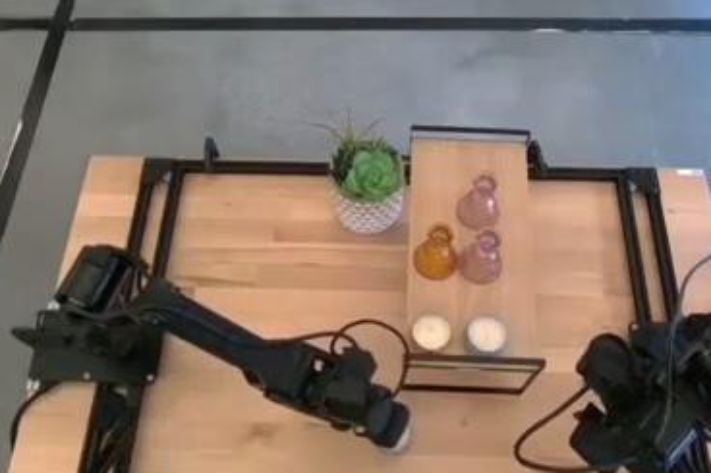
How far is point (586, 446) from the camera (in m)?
0.679
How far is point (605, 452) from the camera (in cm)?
68.2
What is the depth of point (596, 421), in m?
0.691
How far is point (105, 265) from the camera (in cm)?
68.8
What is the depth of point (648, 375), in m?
0.671
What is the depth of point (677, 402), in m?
0.591
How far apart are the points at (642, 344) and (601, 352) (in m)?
0.078
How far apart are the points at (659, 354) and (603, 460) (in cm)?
15.2
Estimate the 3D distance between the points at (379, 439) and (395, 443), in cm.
2.3
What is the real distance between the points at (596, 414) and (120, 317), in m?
0.553
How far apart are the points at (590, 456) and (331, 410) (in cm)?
31.4
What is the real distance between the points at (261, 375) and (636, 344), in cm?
45.1
